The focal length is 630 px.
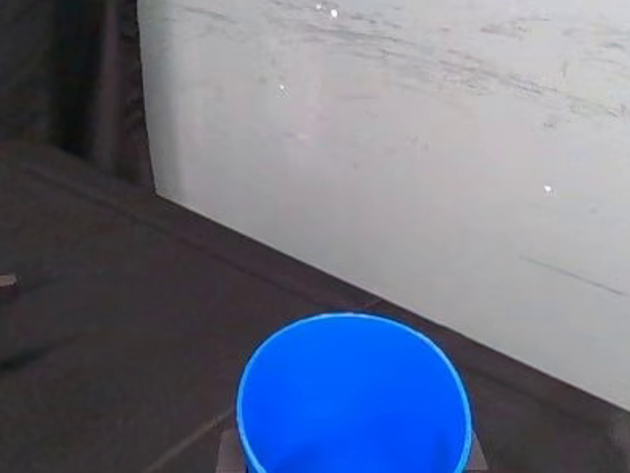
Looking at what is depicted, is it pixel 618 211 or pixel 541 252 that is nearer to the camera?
pixel 618 211

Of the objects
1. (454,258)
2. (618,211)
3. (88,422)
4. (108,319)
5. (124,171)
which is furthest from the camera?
(124,171)

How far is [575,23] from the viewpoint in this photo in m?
0.62

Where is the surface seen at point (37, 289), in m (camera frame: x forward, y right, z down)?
(0.519, -0.232, 0.044)

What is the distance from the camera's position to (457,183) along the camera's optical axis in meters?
0.76

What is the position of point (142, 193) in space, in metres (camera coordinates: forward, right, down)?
(0.704, -0.194, -0.048)

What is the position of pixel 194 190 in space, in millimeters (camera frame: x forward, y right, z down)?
(1110, -212, -81)

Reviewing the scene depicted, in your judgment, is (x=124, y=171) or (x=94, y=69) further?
(x=124, y=171)

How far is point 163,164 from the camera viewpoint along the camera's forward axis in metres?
1.15

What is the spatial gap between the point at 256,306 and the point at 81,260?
0.17 metres

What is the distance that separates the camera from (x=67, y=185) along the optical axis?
0.71m

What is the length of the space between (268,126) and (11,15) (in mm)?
364

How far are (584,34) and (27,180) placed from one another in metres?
0.61

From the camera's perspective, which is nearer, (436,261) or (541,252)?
(541,252)

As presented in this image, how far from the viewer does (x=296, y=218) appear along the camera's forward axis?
3.160ft

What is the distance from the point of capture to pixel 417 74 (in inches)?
29.71

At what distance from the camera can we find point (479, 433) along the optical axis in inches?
15.95

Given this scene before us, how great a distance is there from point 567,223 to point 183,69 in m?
0.65

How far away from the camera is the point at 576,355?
2.387 ft

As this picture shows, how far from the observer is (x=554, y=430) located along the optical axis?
1.349 ft

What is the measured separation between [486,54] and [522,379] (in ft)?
1.26

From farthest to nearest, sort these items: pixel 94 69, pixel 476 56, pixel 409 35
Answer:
1. pixel 94 69
2. pixel 409 35
3. pixel 476 56

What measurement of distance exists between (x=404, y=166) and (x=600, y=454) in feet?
1.56
